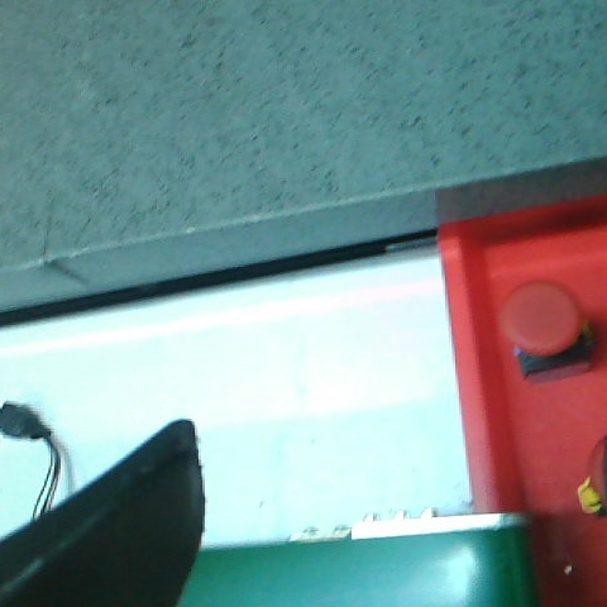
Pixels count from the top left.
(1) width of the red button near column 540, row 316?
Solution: 37 mm.
